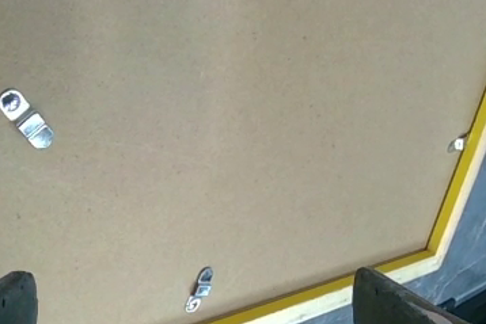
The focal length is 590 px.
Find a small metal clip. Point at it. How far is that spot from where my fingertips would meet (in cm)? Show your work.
Where the fingertips would meet: pixel (191, 280), depth ≈ 14.9 cm
Small metal clip: pixel (15, 109), depth ≈ 18.5 cm
Forward = object depth − fingertip depth = 18.5 − 14.9 = 3.6 cm
Right of the fingertips ≈ -5.6 cm
Down from the fingertips ≈ -4.9 cm
Distance = √(forward² + right² + down²) = √(3.6² + (-5.6)² + (-4.9)²) = 8.3 cm
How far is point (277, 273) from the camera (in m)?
0.311
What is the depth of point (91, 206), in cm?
22.0
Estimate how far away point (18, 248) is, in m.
0.209
